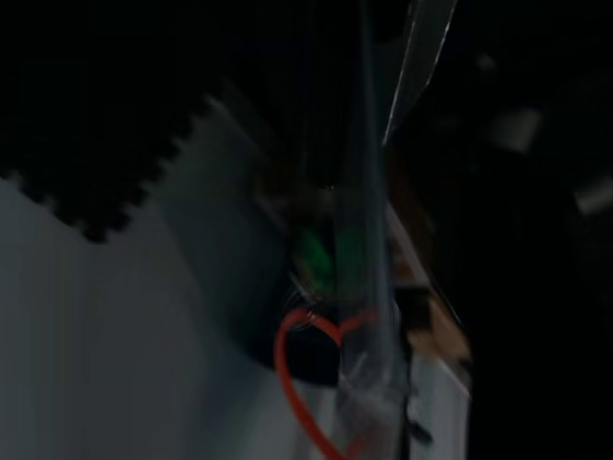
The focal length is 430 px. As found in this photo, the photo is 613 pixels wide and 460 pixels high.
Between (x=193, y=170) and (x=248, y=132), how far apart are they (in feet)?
0.509

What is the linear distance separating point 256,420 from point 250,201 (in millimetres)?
462

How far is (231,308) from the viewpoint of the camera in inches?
34.82

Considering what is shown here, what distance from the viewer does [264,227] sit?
95.5 cm

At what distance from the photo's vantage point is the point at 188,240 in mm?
837

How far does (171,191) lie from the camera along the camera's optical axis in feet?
2.689

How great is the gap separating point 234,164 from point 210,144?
66mm

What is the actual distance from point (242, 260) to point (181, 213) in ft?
0.534

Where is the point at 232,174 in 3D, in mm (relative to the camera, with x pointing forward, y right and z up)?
(908, -156, 117)

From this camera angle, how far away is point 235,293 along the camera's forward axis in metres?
0.895

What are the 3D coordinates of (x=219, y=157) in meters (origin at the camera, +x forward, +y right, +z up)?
(0.889, -0.180, 0.148)

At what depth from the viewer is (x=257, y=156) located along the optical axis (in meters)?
0.954

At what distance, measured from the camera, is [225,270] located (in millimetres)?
884

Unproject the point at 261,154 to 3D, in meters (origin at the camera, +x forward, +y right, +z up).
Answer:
(0.958, -0.099, 0.167)

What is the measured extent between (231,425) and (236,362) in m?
0.124

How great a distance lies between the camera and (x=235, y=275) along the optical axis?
0.898m

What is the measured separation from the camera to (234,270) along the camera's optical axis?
89.7 cm

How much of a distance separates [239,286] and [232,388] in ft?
0.675
